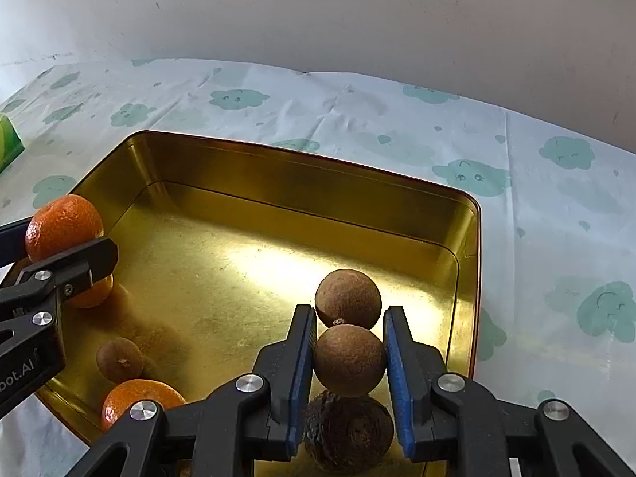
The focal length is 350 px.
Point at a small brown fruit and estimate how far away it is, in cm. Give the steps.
Location: (348, 296)
Edges: (315, 296), (380, 300)
Size in the image = sqrt((380 - 315)**2 + (300 - 296)**2) = 65 px
Actual size ~ 2.2 cm
Distance = focal length * actual size / size in the image = 350 * 2.2 / 65 = 11.8 cm
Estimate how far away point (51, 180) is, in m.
0.253
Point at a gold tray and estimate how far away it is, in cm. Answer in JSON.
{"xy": [227, 233], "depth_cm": 21.8}
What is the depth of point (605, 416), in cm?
13.8
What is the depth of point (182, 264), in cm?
20.2
